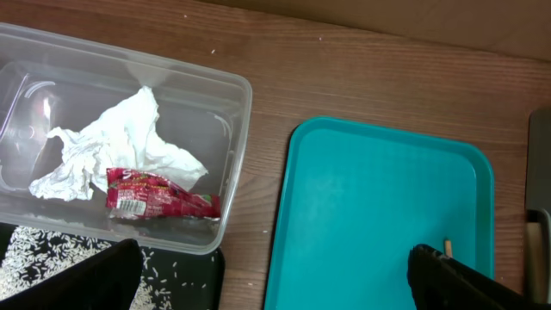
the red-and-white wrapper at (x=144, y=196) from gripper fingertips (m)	0.279
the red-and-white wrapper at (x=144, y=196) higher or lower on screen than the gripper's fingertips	higher
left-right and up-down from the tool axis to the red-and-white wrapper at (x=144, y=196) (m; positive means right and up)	(-0.155, -0.115)
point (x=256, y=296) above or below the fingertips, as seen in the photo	below
